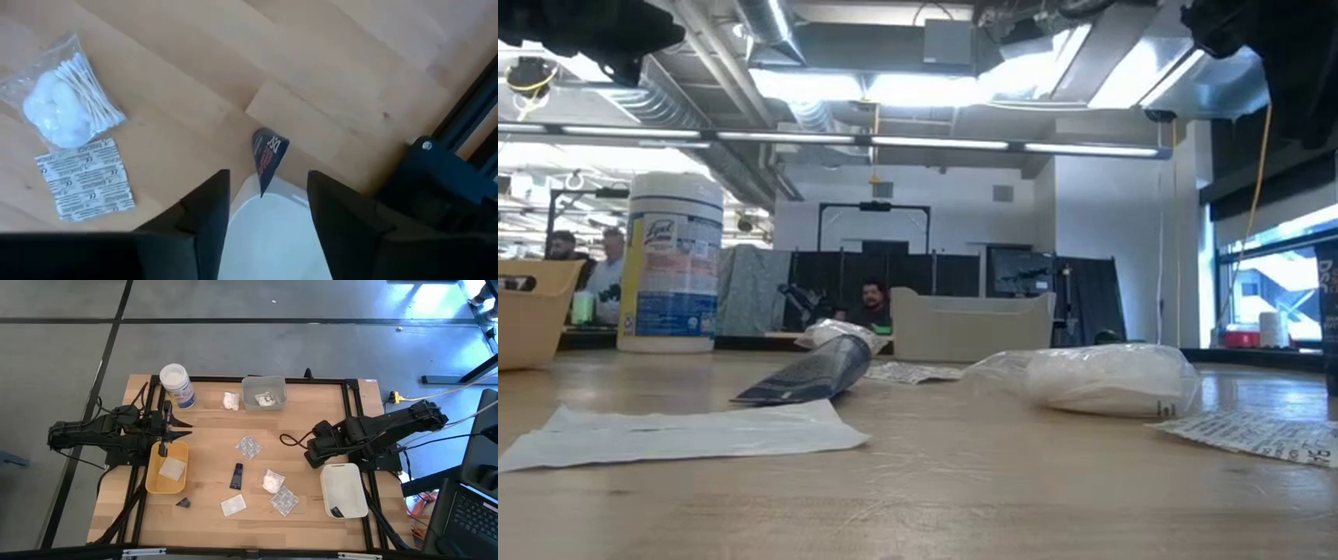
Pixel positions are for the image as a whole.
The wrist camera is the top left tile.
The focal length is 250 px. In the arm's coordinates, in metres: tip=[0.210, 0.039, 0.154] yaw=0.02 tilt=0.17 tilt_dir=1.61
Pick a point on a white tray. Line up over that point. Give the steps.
White tray: at (272, 234)
Where the gripper would land: (258, 126)
Gap right in the picture ≈ 0.018 m
Gap up in the picture ≈ -0.130 m
Picture right, in the arm's axes = (cos(yaw), sin(yaw)) = (cos(0.02), sin(0.02)) = (1.000, 0.020)
Picture up, in the arm's axes = (-sin(yaw), cos(yaw)) = (-0.020, 1.000)
Move = gap right * picture right + gap up * picture up = 0.018 * (1.000, 0.020) + (-0.130) * (-0.020, 1.000) = (0.021, -0.130) m
Goal = tip + move = (0.210, 0.039) + (0.021, -0.130) = (0.231, -0.091) m
Length of the move = sqrt(0.021^2 + (-0.130)^2) = 0.132 m
Lined up before the move (within 0.02 m)? 0.132 >= 0.02, so no
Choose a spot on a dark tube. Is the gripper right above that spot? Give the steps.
Dark tube: at (268, 158)
Where the gripper would land: (258, 126)
Gap right in the picture ≈ 0.005 m
Gap up in the picture ≈ -0.013 m
Picture right, in the arm's axes = (cos(yaw), sin(yaw)) = (cos(0.02), sin(0.02)) = (1.000, 0.020)
Picture up, in the arm's axes = (-sin(yaw), cos(yaw)) = (-0.020, 1.000)
Move = gap right * picture right + gap up * picture up = 0.005 * (1.000, 0.020) + (-0.013) * (-0.020, 1.000) = (0.005, -0.013) m
Goal = tip + move = (0.210, 0.039) + (0.005, -0.013) = (0.215, 0.026) m
Length of the move = sqrt(0.005^2 + (-0.013)^2) = 0.014 m
Lined up (within 0.02 m)? 0.014 < 0.02, so yes
